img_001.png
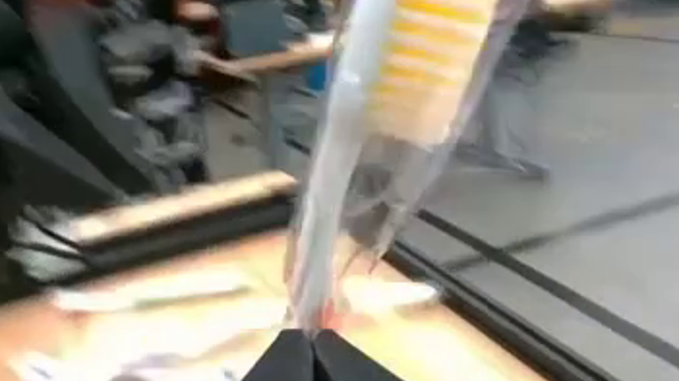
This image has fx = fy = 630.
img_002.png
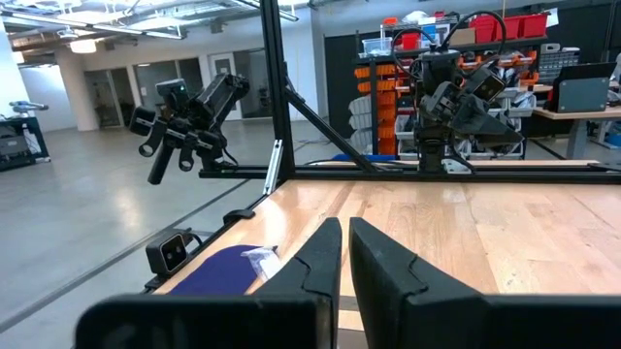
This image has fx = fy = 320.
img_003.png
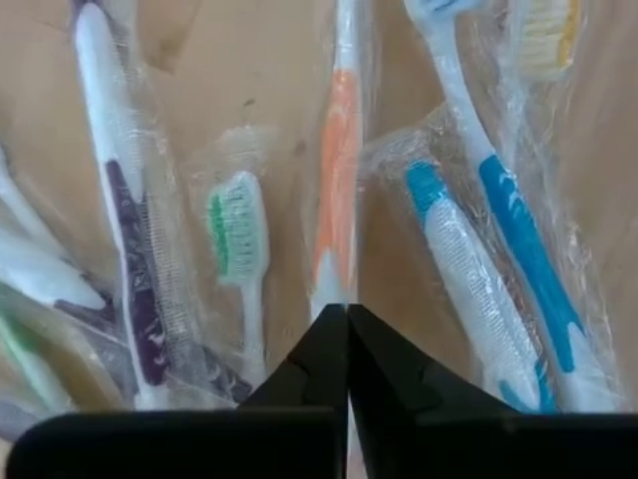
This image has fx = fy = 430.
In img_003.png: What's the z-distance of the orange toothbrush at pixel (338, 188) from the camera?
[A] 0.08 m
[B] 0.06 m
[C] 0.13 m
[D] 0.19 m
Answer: C
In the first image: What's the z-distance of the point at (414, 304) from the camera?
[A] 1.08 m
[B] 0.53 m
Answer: B
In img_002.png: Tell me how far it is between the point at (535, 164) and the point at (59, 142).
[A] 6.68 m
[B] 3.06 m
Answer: A
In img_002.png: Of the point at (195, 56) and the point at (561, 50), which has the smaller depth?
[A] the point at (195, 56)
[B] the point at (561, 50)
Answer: B
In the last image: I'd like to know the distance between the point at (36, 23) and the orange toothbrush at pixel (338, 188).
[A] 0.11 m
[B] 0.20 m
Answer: A
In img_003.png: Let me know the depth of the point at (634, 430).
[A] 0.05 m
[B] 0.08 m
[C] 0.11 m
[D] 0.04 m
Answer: D
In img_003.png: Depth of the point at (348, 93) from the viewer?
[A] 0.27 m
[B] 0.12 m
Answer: B
